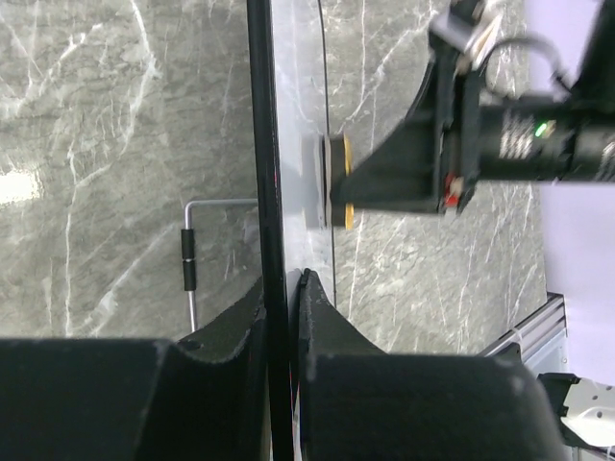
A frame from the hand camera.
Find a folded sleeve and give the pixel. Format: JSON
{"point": null}
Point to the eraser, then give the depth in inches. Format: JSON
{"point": [338, 155], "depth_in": 11.1}
